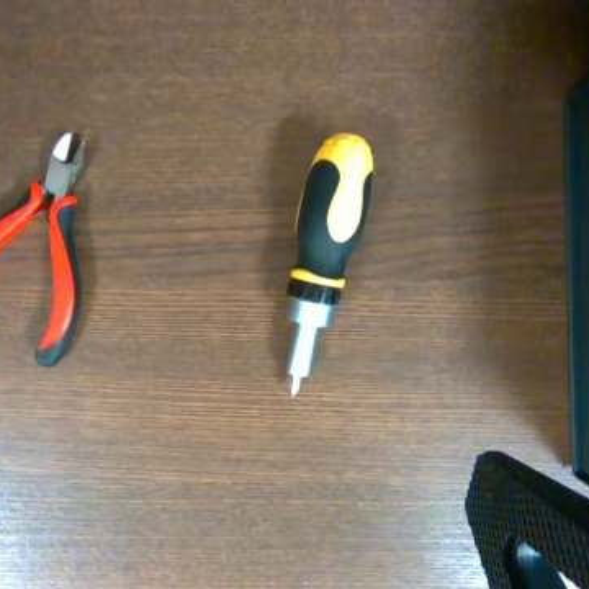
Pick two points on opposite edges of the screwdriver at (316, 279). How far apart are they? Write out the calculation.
Real size ≈ 12.3 cm
Opposite edges: (291, 396), (349, 134)
Size in pixels = √((349 - 291)² + (396 - 134)²) = 268 px
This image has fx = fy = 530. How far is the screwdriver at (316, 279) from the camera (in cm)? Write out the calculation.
Distance from the camera = focal length × real size / size in pixels = 530 × 12.3 / 268 = 24.3 cm
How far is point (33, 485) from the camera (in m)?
0.27
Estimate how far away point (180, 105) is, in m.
0.26
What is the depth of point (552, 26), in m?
0.25
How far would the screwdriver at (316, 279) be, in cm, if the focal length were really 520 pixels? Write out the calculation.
Distance from the camera = focal length × real size / size in pixels = 520 × 12.3 / 268 = 23.9 cm
